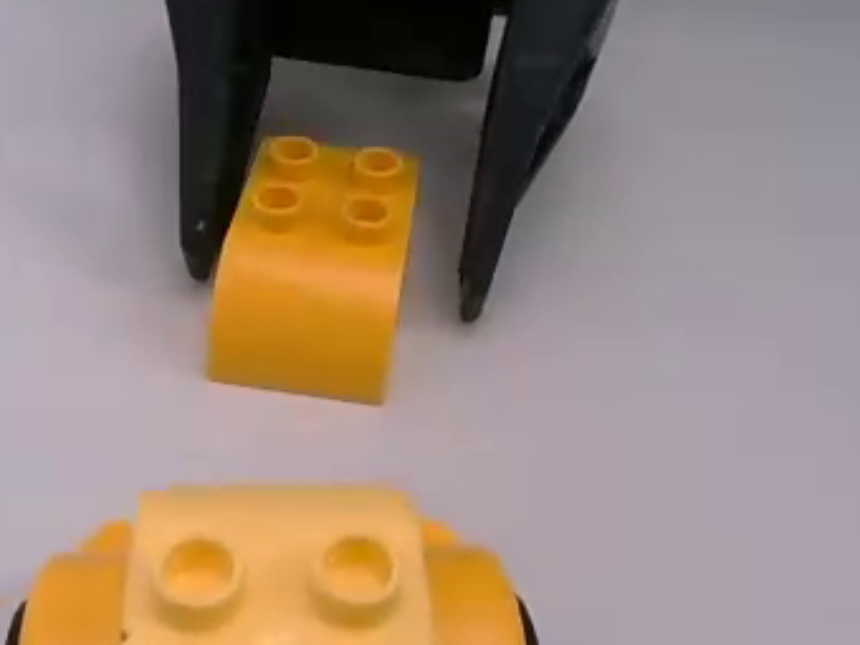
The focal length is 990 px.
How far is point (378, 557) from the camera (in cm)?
10.4
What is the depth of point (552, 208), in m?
0.222
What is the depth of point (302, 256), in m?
0.171
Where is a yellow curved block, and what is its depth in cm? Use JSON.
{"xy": [317, 244], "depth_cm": 17.2}
